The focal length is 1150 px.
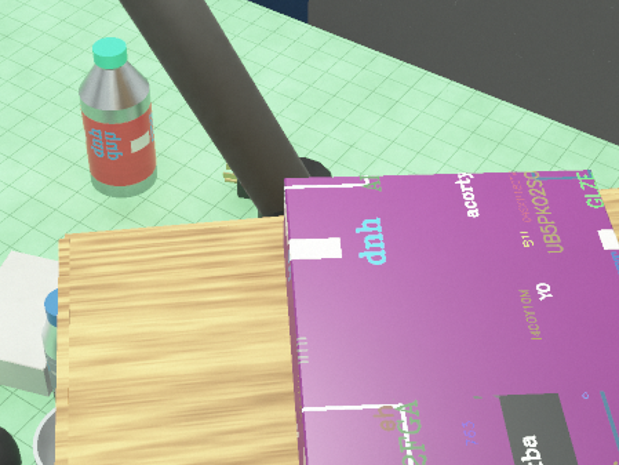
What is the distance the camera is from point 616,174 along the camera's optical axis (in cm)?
113.2

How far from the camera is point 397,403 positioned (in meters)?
0.448

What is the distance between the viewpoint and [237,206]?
1.087 m

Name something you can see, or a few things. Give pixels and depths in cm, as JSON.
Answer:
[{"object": "box", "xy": [474, 363], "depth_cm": 46.3}]

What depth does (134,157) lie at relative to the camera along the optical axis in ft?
3.486

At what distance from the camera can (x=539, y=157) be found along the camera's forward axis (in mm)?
1148

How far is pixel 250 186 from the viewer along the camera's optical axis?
0.773 metres

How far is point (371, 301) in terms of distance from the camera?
1.594 ft

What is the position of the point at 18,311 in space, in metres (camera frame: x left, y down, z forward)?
(0.238, 0.064, 0.939)

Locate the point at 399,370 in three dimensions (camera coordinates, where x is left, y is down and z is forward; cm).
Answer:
(-3.6, 5.5, 46.0)

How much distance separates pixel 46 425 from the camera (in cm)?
81.4
